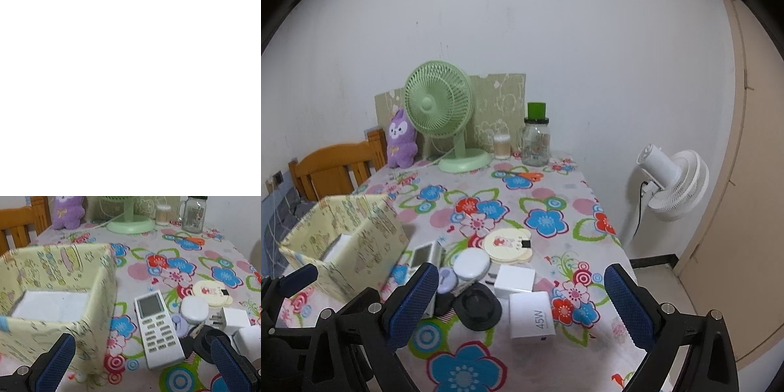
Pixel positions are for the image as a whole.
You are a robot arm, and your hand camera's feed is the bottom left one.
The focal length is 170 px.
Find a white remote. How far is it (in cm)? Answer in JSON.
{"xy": [157, 331], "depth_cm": 20.9}
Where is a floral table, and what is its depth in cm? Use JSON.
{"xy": [195, 265], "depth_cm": 38.5}
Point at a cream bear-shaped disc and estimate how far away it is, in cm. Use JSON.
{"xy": [212, 293], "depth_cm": 29.6}
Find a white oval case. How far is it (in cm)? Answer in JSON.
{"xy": [194, 311], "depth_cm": 25.0}
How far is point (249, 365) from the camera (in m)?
0.07
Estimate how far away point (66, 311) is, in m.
0.25
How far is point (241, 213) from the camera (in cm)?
63.5
